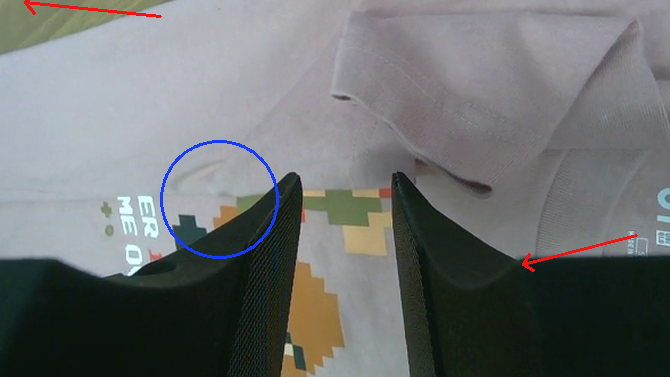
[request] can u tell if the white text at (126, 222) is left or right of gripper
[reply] Left.
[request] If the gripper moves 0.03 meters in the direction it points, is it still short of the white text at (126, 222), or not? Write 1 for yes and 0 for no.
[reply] 1
